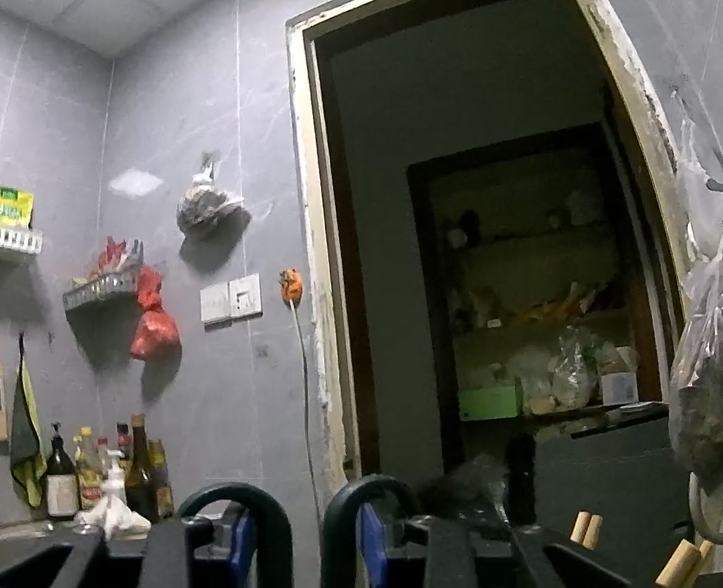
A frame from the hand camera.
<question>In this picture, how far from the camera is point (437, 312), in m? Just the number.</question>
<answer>2.18</answer>
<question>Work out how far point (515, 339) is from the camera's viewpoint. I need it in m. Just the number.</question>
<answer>2.08</answer>
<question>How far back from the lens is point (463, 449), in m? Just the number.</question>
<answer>2.03</answer>
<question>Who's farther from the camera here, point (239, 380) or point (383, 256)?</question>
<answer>point (383, 256)</answer>
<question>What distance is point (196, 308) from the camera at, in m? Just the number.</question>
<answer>1.15</answer>
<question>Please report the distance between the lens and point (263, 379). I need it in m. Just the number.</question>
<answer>1.04</answer>
